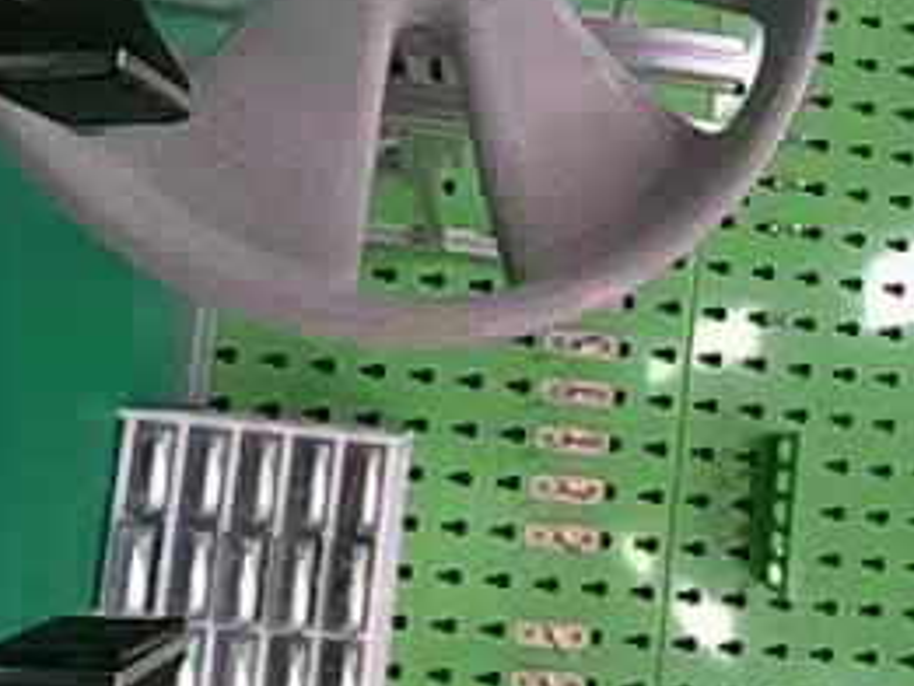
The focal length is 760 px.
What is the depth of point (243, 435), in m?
0.622
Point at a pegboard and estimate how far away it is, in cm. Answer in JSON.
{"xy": [887, 320], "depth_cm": 83.0}
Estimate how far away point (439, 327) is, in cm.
23.2
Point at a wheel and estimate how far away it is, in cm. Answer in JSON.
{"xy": [222, 197], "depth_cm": 24.2}
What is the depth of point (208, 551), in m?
0.607
